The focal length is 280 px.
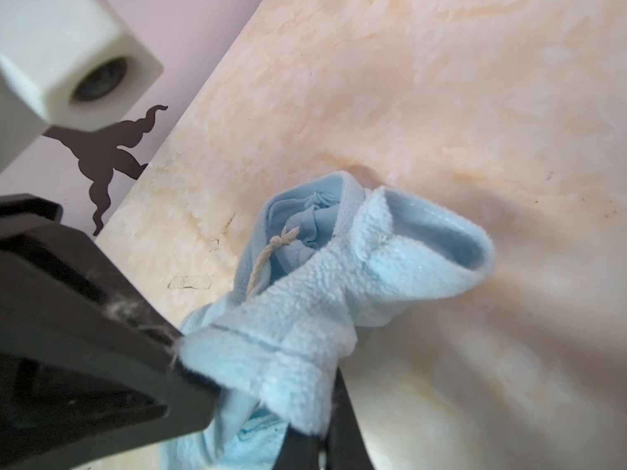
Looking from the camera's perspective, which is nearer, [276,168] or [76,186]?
[276,168]

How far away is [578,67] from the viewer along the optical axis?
0.14 metres

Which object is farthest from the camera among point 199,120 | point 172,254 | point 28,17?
point 199,120

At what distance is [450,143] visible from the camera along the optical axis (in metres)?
0.17

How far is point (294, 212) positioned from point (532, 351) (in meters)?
0.15

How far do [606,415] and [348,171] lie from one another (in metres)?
0.17

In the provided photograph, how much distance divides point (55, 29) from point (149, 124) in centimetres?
51.6

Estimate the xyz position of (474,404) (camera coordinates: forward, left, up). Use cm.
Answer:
(12.0, -6.9, -6.8)

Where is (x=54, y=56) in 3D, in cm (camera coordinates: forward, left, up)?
(6.5, 6.1, 4.0)

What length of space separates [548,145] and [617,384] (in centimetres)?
10.3

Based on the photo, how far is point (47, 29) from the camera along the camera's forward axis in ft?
0.21

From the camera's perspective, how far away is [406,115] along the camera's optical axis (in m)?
0.20

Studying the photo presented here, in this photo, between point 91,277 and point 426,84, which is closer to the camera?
point 91,277

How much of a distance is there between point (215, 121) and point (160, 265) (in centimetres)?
19.1

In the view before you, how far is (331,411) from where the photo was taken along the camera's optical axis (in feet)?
0.24

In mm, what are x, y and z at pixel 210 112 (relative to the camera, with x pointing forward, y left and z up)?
(401, 149, 168)

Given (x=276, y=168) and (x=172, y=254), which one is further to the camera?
(x=172, y=254)

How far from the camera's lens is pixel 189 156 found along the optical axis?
15.06 inches

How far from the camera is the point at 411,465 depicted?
125 millimetres

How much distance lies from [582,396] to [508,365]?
0.076ft

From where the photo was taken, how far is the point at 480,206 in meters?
0.15

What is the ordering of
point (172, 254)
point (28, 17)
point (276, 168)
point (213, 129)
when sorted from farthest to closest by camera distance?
point (213, 129), point (172, 254), point (276, 168), point (28, 17)

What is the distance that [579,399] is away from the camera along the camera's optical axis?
0.339ft
